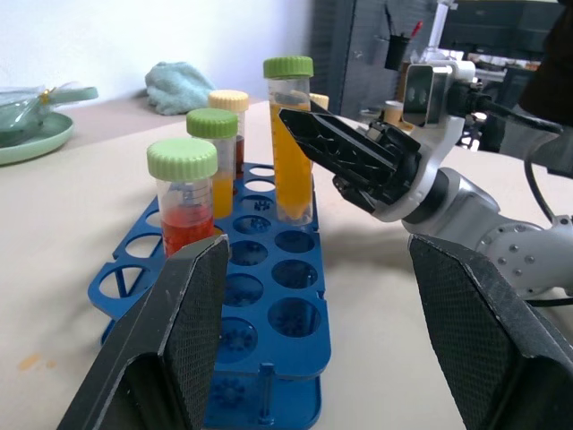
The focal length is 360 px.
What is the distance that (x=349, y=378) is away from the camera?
7.90 inches

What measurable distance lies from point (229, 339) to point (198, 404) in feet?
0.35

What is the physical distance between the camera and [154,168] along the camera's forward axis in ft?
0.53

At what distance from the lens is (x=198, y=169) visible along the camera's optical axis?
0.17 m

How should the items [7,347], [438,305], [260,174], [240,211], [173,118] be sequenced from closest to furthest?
[438,305]
[7,347]
[240,211]
[260,174]
[173,118]

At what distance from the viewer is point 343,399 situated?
7.44 inches

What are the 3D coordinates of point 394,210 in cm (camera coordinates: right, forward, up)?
(7.6, 24.9, 0.6)

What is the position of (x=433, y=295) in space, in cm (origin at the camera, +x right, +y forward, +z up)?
(3.7, 8.7, -1.9)

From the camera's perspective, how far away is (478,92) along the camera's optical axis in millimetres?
214

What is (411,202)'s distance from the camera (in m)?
0.24

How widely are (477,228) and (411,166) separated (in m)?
0.07

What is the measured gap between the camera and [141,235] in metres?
0.23

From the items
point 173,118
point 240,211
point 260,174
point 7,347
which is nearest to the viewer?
point 7,347

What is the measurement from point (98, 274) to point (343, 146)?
0.532 feet

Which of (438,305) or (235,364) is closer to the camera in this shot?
(438,305)

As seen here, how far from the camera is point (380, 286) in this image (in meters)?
0.27

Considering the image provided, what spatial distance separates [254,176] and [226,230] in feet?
0.31

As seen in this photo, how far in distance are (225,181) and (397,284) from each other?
0.502 feet

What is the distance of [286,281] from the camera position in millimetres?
219

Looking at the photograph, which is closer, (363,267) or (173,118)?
(363,267)

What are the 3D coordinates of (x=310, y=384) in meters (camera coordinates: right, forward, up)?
(0.013, 0.194, -0.092)

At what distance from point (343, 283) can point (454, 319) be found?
19.8 cm

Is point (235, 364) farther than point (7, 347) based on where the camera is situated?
No
